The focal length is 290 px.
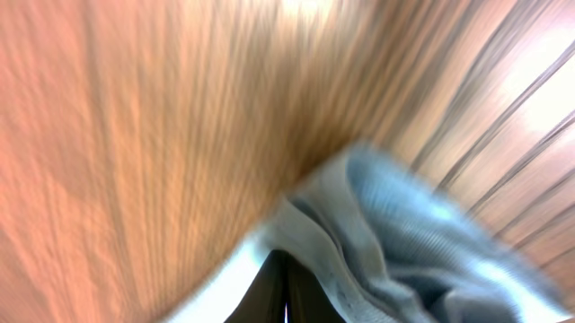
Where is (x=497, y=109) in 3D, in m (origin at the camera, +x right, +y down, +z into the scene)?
(0.050, -0.012, 0.068)

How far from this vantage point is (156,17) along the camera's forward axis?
0.249 feet

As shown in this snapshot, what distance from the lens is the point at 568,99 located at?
0.063 meters

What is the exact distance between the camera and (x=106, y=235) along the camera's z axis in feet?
0.496

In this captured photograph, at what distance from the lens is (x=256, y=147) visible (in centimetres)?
9.3

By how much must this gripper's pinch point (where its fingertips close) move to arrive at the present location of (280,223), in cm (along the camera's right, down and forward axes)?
(-0.1, -1.2, 1.2)

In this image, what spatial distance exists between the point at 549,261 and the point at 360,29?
9.2 cm

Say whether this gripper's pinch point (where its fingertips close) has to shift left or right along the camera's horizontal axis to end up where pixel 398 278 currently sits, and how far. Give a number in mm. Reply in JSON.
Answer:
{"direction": "right", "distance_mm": 40}

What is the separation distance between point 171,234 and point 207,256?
0.020m

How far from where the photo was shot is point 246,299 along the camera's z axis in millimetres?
63

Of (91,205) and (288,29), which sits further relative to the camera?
(91,205)

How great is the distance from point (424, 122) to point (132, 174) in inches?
4.20

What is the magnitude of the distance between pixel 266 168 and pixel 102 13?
64mm

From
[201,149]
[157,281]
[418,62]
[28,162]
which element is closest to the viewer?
[418,62]

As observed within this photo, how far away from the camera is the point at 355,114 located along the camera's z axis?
3.06 inches

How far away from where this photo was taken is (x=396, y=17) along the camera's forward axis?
0.205 ft

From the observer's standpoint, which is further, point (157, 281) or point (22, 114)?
point (157, 281)

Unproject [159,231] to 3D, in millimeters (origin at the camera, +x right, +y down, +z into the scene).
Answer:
(-59, 33, 136)

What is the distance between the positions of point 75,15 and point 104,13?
0.033 ft

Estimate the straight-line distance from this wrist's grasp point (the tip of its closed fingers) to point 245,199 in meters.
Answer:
0.028

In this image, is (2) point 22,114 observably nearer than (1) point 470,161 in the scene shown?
No

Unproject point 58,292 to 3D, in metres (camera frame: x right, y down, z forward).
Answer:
(-0.176, 0.103, 0.224)

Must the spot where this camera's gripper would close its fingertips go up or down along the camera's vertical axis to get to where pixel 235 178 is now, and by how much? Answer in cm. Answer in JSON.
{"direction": "up", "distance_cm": 2.8}

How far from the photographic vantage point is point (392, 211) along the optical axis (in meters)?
0.092

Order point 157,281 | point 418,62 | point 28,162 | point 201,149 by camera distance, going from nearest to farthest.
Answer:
point 418,62 → point 201,149 → point 28,162 → point 157,281

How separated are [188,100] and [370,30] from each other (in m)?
0.055

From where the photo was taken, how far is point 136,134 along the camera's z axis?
103 mm
